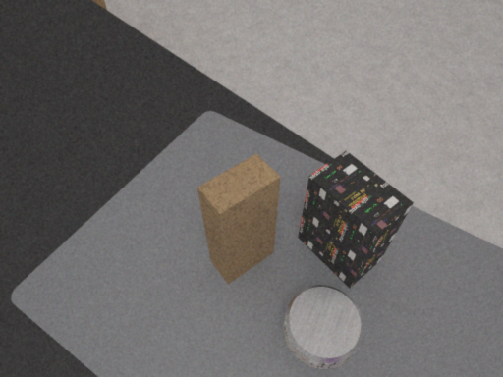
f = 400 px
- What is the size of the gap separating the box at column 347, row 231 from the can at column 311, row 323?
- 0.022m
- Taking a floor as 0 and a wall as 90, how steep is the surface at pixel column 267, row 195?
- 90°
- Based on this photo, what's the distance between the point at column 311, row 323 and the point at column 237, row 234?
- 0.127m
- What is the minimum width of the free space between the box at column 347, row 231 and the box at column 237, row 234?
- 0.040m
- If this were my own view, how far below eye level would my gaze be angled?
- 53°
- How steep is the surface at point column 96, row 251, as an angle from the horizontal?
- 0°
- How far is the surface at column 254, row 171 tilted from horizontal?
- 0°
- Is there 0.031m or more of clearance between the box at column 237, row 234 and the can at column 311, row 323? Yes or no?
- yes
